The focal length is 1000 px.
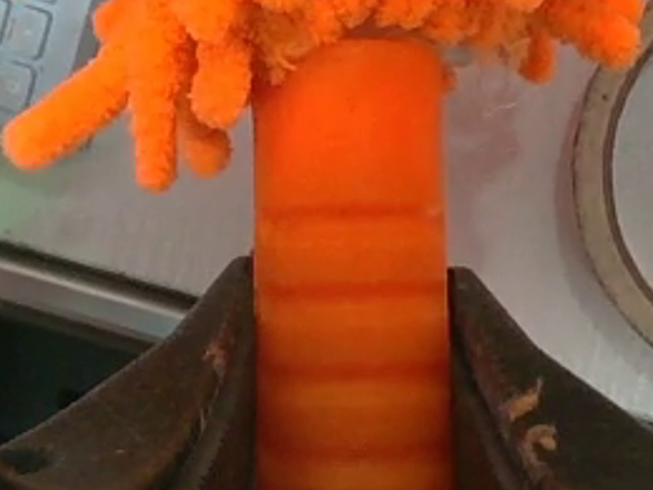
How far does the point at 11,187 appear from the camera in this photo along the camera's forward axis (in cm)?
24.5

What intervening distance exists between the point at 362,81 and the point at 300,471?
45mm

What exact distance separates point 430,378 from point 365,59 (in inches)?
1.49

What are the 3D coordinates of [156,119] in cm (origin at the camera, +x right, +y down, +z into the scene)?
(-2.0, -1.5, 11.6)

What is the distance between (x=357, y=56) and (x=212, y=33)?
18mm

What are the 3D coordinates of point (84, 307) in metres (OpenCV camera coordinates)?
(-0.057, 0.014, 0.239)

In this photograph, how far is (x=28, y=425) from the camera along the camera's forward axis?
9.32 inches

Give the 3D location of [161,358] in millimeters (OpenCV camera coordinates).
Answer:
(-17, 12, 105)

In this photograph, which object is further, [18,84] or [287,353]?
[18,84]

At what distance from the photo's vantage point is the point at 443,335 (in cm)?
11.9

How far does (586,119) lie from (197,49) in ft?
0.357

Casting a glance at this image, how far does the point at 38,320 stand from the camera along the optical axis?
0.773 feet

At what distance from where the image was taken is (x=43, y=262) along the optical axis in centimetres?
24.6

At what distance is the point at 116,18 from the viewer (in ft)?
0.400

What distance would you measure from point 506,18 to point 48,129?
0.057 m

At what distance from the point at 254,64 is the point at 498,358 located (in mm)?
44

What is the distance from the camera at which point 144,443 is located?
82 mm

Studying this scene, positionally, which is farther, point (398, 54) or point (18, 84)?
point (18, 84)

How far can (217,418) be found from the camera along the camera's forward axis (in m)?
0.090

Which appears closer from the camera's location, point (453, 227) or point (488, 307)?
point (488, 307)

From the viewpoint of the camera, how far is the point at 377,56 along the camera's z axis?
0.381ft
